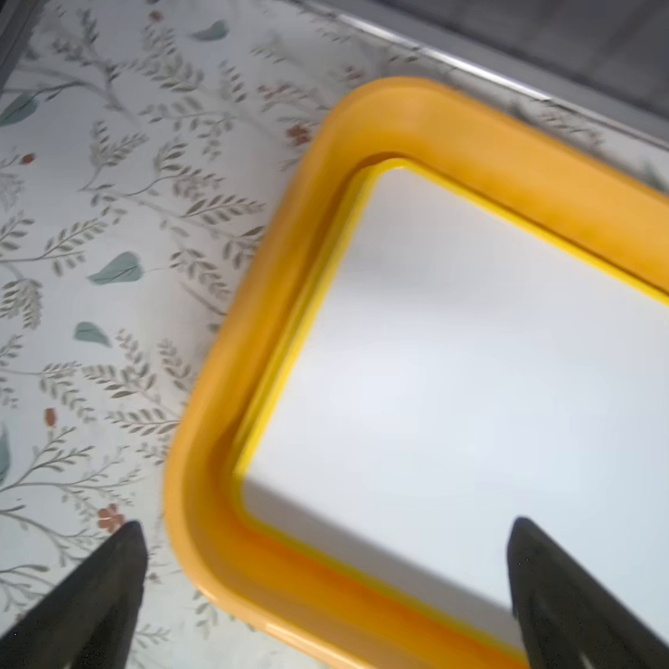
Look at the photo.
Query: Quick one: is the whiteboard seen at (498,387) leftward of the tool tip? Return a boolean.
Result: false
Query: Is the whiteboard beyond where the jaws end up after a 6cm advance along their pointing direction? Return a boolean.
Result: true
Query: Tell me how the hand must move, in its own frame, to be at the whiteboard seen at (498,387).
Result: right: 9.8cm, then down: 4.6cm, then forward: 11.9cm
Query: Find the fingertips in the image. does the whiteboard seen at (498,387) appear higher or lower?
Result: higher
